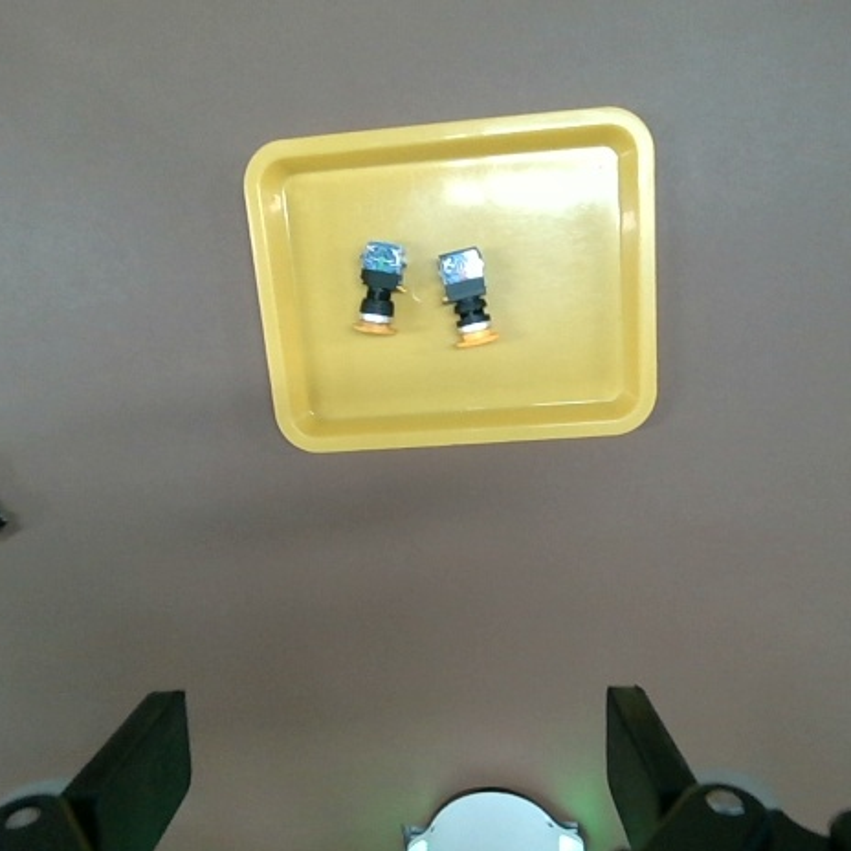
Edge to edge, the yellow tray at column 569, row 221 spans 33 centimetres.
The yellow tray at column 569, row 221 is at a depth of 60 centimetres.
